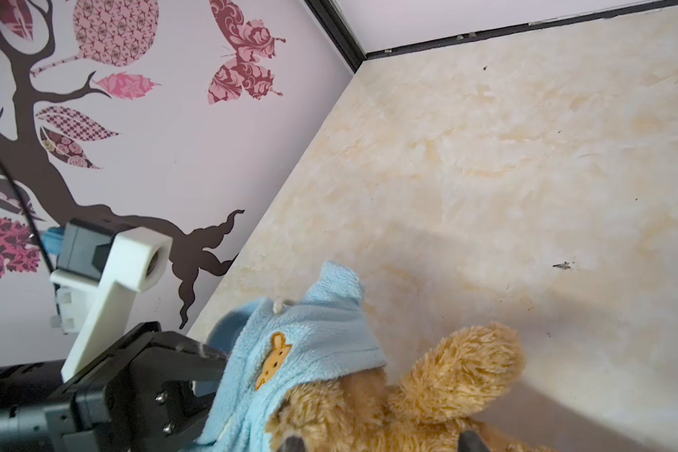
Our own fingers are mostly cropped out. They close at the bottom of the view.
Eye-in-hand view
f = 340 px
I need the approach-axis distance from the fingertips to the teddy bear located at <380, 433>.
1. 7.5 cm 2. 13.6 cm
1.
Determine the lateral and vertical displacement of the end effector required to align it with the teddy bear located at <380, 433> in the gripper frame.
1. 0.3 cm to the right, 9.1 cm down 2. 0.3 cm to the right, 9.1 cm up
1.
